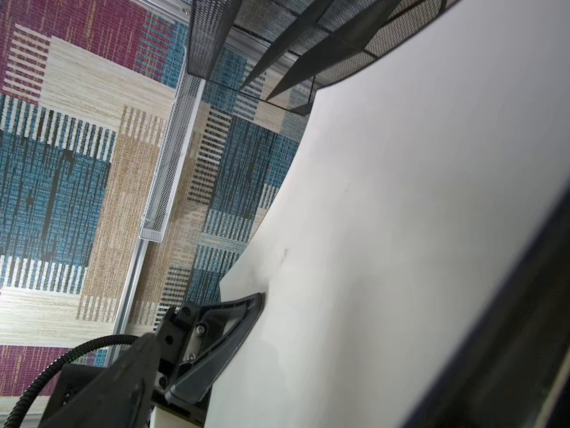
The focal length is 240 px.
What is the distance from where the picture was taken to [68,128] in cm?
49.6

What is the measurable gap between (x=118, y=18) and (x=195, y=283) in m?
0.641

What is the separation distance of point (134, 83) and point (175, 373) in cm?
61.0

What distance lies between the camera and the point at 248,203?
0.710 meters

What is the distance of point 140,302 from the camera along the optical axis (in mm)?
630

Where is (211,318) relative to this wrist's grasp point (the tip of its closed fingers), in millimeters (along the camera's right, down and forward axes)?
(-52, 33, 104)

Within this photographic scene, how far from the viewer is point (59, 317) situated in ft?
1.815

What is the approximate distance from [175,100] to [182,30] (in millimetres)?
186

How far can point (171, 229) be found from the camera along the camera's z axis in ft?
2.075

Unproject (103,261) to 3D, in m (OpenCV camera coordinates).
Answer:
(-0.467, 0.114, 0.574)

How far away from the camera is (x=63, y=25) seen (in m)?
0.462

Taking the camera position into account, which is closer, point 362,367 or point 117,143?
point 362,367

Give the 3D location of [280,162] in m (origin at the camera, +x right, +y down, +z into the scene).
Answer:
(-0.017, -0.146, 0.727)

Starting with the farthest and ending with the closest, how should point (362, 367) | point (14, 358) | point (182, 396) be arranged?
point (14, 358), point (182, 396), point (362, 367)

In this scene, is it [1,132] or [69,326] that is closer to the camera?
[1,132]

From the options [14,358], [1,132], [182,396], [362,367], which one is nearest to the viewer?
[362,367]

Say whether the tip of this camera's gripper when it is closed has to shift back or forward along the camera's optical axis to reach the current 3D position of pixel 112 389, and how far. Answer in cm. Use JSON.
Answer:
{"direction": "back", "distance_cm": 3.0}

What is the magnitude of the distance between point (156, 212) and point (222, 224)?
0.632 ft

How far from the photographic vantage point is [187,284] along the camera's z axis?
26.69 inches

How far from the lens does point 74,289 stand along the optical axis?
557mm

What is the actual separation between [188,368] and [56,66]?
0.655 meters

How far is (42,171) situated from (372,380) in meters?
0.718

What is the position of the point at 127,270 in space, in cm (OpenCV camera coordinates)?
(-42.2, 14.0, 60.2)

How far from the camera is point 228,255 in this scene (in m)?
0.714

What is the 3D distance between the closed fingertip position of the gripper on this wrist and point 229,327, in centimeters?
10.6

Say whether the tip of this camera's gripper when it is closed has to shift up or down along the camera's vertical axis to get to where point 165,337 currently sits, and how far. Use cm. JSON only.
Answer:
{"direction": "down", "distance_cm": 4.6}

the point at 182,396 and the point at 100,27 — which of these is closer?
the point at 182,396
